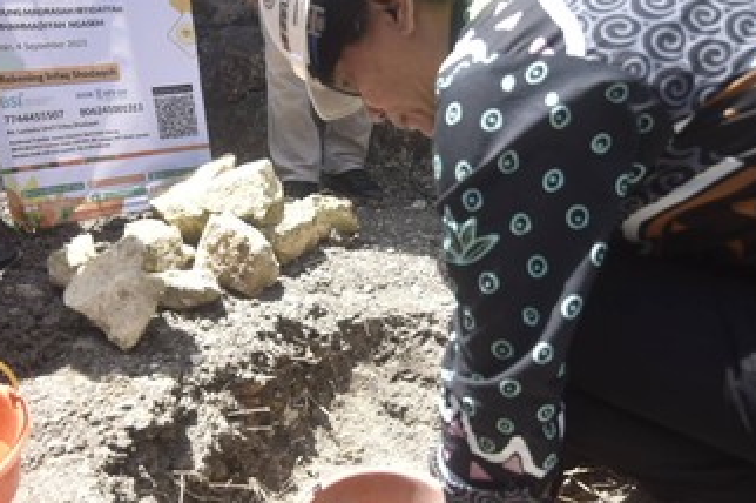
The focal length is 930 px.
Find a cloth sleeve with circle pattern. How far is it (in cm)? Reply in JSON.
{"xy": [524, 255], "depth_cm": 89.4}
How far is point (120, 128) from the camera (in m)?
2.294
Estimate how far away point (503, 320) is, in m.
0.918
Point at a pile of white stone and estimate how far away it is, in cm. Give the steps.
Location: (196, 247)
Edge pixels: (62, 297), (348, 200)
Apparent span = sqrt((348 - 62)^2 + (297 - 200)^2) = 302 px
Real span ≈ 59.4 cm
Distance = focal length * real span / apparent span = 930 * 59.4 / 302 = 182.9 cm
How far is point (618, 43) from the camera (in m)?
0.871
